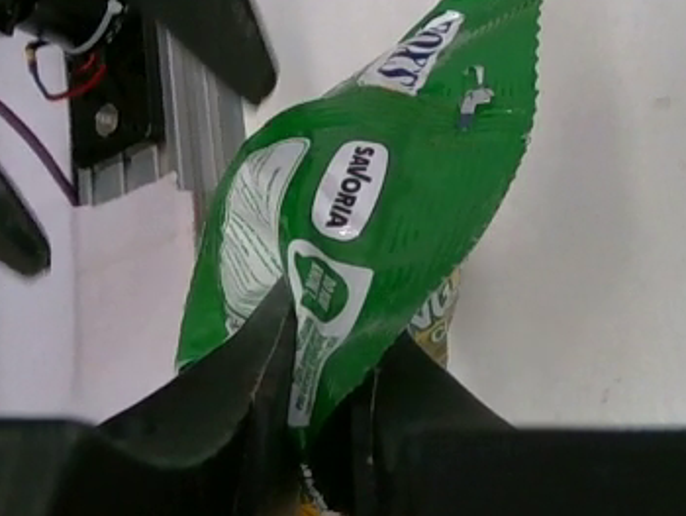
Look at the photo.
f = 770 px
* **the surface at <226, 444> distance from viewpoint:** 0.068 meters
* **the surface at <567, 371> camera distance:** 0.295 meters
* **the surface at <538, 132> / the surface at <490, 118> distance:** 0.188 meters
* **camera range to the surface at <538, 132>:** 0.313 meters
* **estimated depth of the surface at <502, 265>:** 0.315 meters
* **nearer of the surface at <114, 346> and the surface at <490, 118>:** the surface at <490, 118>
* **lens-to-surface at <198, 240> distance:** 0.420 meters
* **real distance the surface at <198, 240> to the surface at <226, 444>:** 0.359 meters
